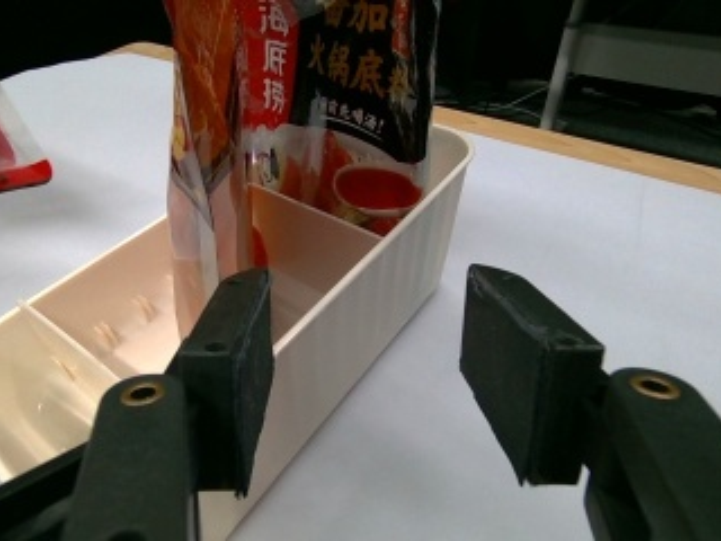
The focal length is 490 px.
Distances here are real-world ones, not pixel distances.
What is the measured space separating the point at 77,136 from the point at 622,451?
522 millimetres

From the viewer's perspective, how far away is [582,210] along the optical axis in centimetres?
35.9

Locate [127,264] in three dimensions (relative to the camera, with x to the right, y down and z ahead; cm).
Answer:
(-12.7, -0.3, 25.7)

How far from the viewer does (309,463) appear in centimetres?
22.0

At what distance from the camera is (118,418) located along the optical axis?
0.058 meters

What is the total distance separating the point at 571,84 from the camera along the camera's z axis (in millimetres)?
2002

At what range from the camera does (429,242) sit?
0.238 meters

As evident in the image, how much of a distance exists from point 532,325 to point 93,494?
0.217 ft

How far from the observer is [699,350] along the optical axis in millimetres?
270

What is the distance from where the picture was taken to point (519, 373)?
83 mm

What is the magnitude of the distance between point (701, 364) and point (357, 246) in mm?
189

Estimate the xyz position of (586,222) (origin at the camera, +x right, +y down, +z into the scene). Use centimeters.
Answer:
(15.7, -3.4, 35.1)

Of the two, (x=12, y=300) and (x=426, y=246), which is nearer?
(x=426, y=246)

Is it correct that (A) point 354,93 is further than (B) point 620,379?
Yes

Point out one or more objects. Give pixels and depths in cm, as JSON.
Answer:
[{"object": "bin", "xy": [348, 294], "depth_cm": 17.9}, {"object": "bags", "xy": [291, 102], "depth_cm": 26.2}]

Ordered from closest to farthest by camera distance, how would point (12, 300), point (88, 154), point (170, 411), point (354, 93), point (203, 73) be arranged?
point (170, 411) → point (203, 73) → point (354, 93) → point (12, 300) → point (88, 154)

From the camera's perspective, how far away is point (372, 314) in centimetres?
21.4

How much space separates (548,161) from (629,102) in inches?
74.22
